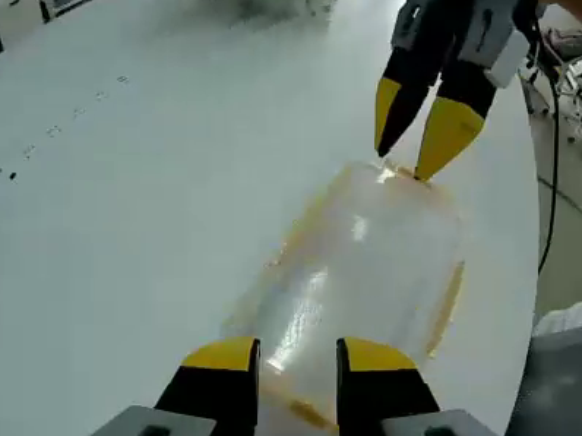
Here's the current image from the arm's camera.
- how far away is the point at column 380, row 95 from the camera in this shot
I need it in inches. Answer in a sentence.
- In this image, the depth of the point at column 380, row 95 is roughly 7.2 in.
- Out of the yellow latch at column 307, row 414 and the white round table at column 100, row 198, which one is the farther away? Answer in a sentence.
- Looking at the yellow latch at column 307, row 414 and the white round table at column 100, row 198, the one further back is the white round table.
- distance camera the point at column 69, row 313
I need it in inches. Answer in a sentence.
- The z-distance from the camera to the point at column 69, row 313 is 8.1 in.
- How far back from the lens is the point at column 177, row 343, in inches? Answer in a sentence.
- The distance from the camera to the point at column 177, row 343 is 8.2 in.
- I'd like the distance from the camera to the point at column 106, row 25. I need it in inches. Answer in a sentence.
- From where the picture was taken, the point at column 106, row 25 is about 20.3 in away.
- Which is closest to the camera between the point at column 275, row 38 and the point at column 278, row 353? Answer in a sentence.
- Checking the point at column 275, row 38 against the point at column 278, row 353, the one with less depth is the point at column 278, row 353.
